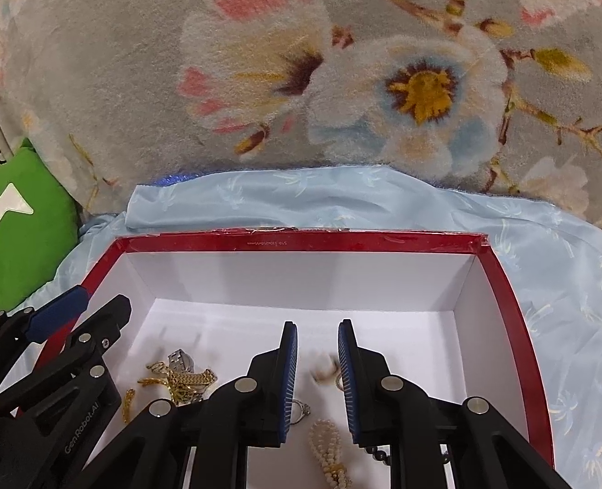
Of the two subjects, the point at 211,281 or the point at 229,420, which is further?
the point at 211,281

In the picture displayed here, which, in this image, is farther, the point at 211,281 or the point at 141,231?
the point at 141,231

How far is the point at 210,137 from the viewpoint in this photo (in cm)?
31.6

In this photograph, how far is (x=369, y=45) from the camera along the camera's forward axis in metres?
0.20

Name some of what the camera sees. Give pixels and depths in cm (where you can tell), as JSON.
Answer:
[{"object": "gold earring", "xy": [326, 375], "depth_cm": 20.2}, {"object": "pearl bracelet", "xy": [328, 460]}, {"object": "small ring", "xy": [303, 409]}, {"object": "watch", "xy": [179, 360], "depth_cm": 21.9}]

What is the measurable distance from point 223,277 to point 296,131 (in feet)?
0.57

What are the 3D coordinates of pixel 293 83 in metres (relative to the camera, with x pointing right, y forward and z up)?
(-0.009, 0.248, 0.161)

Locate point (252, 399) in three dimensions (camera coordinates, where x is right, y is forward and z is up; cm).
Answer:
(-1.4, 7.0, -4.3)

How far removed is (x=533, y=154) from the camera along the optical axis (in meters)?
0.23

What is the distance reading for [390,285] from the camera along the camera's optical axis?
0.22 m

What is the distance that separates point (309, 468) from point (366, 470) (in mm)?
39

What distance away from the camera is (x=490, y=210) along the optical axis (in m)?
0.27

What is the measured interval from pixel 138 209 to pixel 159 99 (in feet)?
0.53

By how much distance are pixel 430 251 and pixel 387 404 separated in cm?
14.6

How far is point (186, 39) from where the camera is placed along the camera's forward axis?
8.39 inches

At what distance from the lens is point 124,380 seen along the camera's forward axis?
0.21m

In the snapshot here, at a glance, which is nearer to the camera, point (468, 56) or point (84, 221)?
point (468, 56)

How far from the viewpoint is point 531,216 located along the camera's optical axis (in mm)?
259
